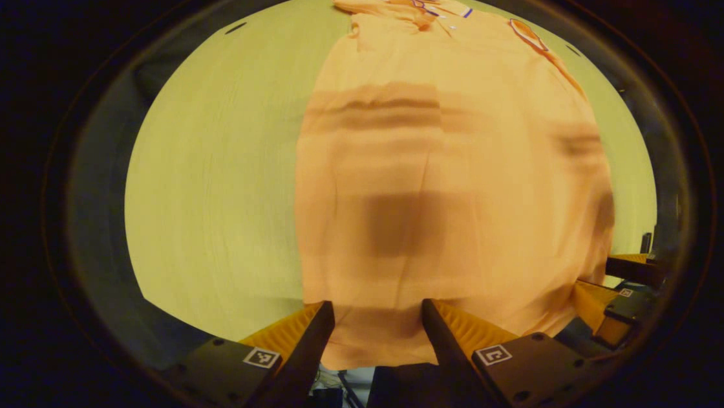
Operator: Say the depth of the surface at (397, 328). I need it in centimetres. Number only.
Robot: 12.2
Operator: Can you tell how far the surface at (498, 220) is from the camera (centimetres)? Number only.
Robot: 11.8
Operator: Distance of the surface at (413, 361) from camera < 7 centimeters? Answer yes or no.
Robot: No.
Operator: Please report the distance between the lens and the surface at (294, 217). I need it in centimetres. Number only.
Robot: 13.3
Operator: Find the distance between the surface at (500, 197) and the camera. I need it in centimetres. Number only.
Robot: 11.9
